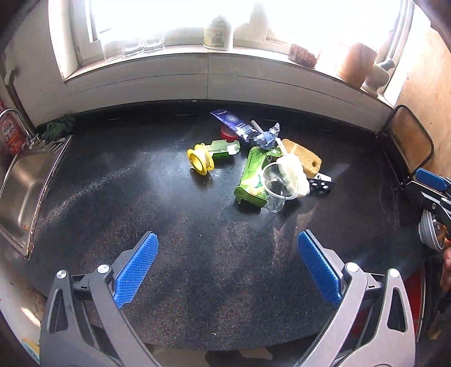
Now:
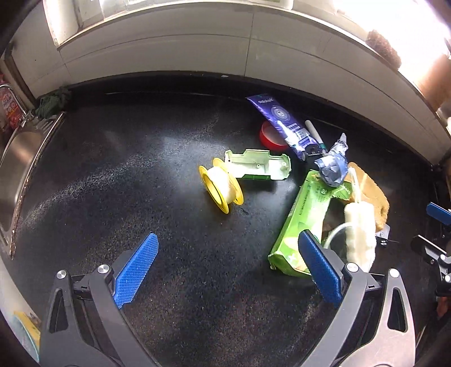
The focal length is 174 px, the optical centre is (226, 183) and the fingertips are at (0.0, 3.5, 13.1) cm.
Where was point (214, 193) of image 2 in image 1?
[197, 164]
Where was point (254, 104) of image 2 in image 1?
[214, 116]
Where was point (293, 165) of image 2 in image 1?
[242, 146]
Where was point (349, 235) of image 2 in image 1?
[283, 174]
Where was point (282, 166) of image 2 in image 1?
[235, 147]
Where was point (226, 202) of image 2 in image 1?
[205, 167]
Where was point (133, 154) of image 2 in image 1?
[135, 158]
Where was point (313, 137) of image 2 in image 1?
[255, 128]
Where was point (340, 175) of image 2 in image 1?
[267, 141]
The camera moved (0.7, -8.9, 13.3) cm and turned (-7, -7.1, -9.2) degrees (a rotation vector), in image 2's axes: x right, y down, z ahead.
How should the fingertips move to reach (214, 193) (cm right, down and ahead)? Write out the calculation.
Match in image 1: (197, 164)
Lens distortion: small
Corrected for the turn = (197, 164) rotated by (7, 7.1, 9.2) degrees = (224, 140)
Shift in y = 140 - 193 = -53 px
Pixels from centre = 140 - 183 = -43 px
Depth = (focal length * move down - pixels from centre * move ahead) / shift = (174 * (-8.9) - (-43) * 13.3) / (-53) = (-1548.6 - (-571.9)) / (-53) = -976.7 / (-53) = 18.4 cm
Right of the camera = (x - centre x) * depth / focal length = (214 - 226) * 18.4 / 174 = -1.3 cm
Down from the camera = (y - centre y) * depth / focal length = (193 - 183) * 18.4 / 174 = 1.1 cm
From the fingertips = (right, down, depth) - fingertips = (-1.3, 1.1, 18.4) - (0.0, 3.5, 13.1) = (-1.3, -2.4, 5.3) cm
Between the fingers? no
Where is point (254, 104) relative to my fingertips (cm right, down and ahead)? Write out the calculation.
Match in image 1: (214, 116)
Lens distortion: too large to triangulate
Depth by eye ~ 23.4 cm
Right of the camera ~ 4.1 cm
Down from the camera ~ -11.5 cm
From the fingertips = (right, down, depth) - fingertips = (4.1, -11.5, 23.4) - (0.0, 3.5, 13.1) = (4.1, -15.0, 10.3) cm
Between the fingers? no
